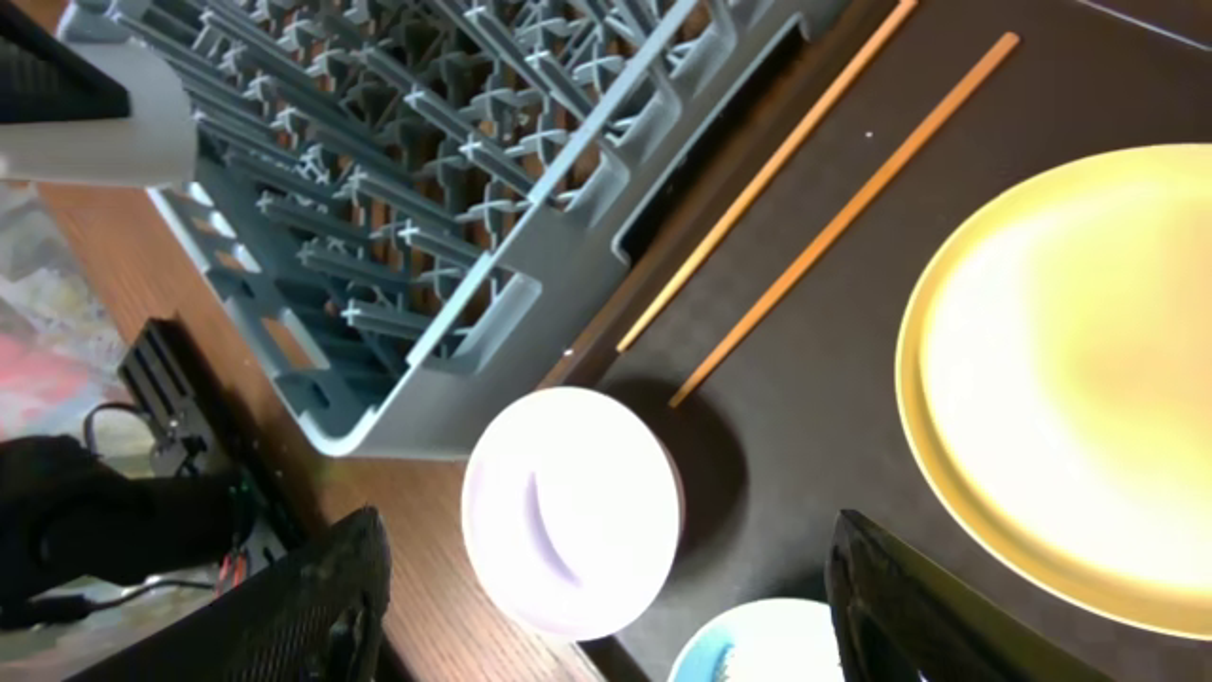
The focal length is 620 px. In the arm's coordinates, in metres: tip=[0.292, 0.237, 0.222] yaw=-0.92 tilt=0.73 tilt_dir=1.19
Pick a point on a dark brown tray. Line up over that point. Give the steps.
Dark brown tray: pixel (815, 436)
Going straight down, the gripper lands at: (796, 488)
Error right in the image ~ 0.010 m
Error up in the image ~ 0.024 m
Image right, in the arm's axes = (cos(yaw), sin(yaw)) = (cos(-0.92), sin(-0.92)) = (0.606, -0.796)
Image up, in the arm's axes = (-sin(yaw), cos(yaw)) = (0.796, 0.606)
Move = error right * image right + error up * image up = 0.010 * (0.606, -0.796) + 0.024 * (0.796, 0.606) = (0.025, 0.007) m
Goal = tip + move = (0.292, 0.237) + (0.025, 0.007) = (0.317, 0.244) m
Length of the move = sqrt(0.025**2 + 0.007**2) = 0.026 m
Lined up before moving (within 0.02 m)? 0.026 >= 0.02, so no
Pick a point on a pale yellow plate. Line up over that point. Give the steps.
Pale yellow plate: pixel (1080, 379)
Going straight down, the gripper lands at: (796, 488)
Error right in the image ~ 0.116 m
Error up in the image ~ 0.047 m
Image right, in the arm's axes = (cos(yaw), sin(yaw)) = (cos(-0.92), sin(-0.92)) = (0.606, -0.796)
Image up, in the arm's axes = (-sin(yaw), cos(yaw)) = (0.796, 0.606)
Move = error right * image right + error up * image up = 0.116 * (0.606, -0.796) + 0.047 * (0.796, 0.606) = (0.108, -0.064) m
Goal = tip + move = (0.292, 0.237) + (0.108, -0.064) = (0.400, 0.173) m
Length of the move = sqrt(0.108**2 + (-0.064)**2) = 0.126 m
Lined up before moving (within 0.02 m)? 0.126 >= 0.02, so no
